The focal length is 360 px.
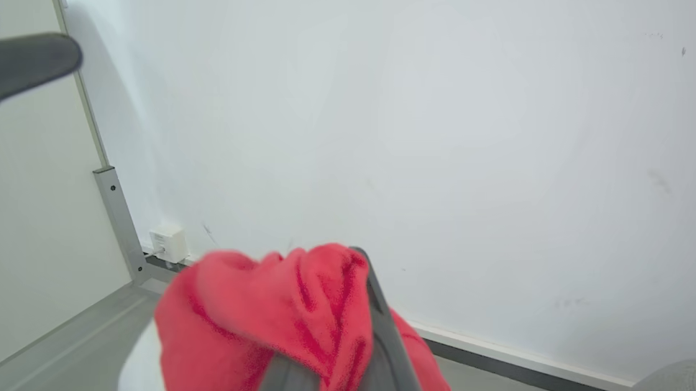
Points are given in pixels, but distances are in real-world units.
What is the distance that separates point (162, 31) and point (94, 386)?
758mm

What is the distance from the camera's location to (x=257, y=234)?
85.6 cm

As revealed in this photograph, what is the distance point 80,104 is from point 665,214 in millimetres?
1066

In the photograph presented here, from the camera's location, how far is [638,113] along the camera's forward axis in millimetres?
455

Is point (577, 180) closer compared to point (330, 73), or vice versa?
point (577, 180)

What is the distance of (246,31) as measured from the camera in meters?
0.68

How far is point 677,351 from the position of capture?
0.52 m

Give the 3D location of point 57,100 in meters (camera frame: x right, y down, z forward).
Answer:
(-0.583, -0.192, 0.712)

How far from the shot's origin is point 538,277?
1.918 ft

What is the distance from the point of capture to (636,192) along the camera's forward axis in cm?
48.3

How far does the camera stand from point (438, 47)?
0.54 m

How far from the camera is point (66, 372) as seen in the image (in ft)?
2.33

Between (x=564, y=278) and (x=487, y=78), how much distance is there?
34.5cm

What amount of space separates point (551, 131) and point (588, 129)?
0.05 m

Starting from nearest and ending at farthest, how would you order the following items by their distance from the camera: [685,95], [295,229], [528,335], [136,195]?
[685,95]
[528,335]
[295,229]
[136,195]

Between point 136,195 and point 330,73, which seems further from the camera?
point 136,195

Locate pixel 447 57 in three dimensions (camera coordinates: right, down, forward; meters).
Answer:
(0.146, -0.201, 0.538)
